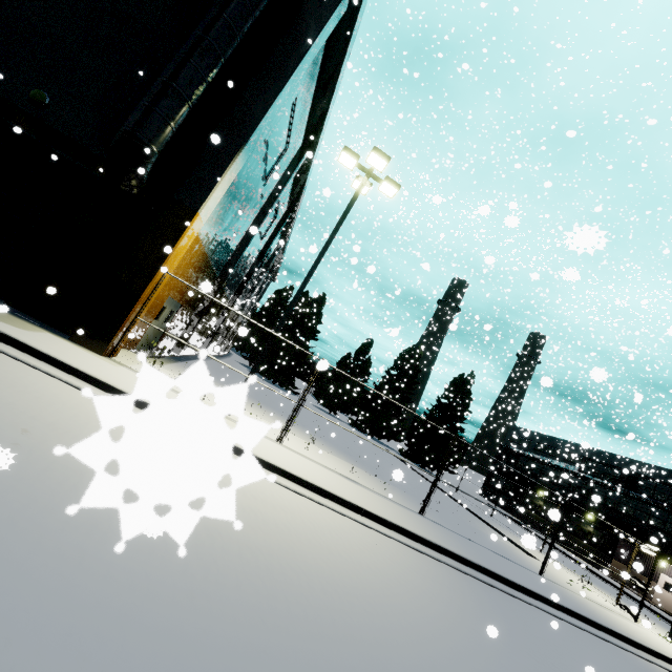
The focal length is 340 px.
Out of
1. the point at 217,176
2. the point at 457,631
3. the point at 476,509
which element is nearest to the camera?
the point at 457,631

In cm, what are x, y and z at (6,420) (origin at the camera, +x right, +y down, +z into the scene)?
(-442, 114, 452)

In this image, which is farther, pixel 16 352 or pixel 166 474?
pixel 16 352

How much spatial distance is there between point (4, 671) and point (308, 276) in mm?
10301

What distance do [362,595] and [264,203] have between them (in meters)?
20.2

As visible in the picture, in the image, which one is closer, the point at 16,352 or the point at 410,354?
the point at 16,352

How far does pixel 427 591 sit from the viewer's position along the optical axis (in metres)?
6.46

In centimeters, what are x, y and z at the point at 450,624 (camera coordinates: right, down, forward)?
(194, 486, 567)

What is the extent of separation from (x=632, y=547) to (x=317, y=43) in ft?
150

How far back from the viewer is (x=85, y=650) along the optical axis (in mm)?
2361

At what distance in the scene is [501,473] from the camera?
46500 millimetres

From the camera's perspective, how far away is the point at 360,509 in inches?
340

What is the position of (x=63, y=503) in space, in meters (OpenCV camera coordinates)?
(-2.92, 1.80, 3.61)

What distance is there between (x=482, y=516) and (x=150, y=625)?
2395cm

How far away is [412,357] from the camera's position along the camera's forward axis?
4444 cm

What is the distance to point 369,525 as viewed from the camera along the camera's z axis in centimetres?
827

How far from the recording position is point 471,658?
16.3ft

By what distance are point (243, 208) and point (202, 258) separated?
3.64m

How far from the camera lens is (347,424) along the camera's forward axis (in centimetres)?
4166

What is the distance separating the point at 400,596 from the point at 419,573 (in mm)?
1769

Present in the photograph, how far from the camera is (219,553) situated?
4.18 m

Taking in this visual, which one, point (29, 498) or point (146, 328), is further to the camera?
point (146, 328)

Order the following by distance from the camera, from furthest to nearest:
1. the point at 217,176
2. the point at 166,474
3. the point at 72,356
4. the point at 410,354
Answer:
the point at 410,354 > the point at 217,176 > the point at 72,356 > the point at 166,474
